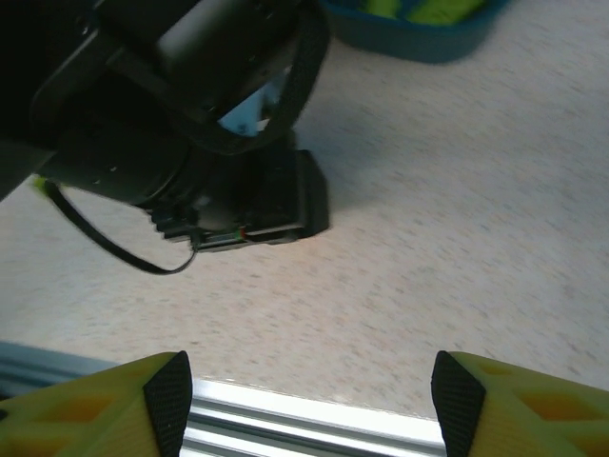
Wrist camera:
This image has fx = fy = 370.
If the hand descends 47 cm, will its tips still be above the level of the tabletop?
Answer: No.
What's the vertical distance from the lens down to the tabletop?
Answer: 31.2 cm.
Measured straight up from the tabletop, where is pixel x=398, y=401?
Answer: 0.0 cm.
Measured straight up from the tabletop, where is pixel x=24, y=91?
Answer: 24.1 cm.
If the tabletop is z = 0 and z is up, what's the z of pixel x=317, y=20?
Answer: 21.0 cm.
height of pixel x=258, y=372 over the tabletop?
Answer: 0.0 cm.
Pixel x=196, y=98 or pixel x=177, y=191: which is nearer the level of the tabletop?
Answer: Pixel x=177, y=191.
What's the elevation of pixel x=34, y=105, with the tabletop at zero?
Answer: 23.9 cm.
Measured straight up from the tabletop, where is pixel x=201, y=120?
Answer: 20.1 cm.
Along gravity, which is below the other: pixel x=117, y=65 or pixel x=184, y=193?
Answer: Pixel x=184, y=193.
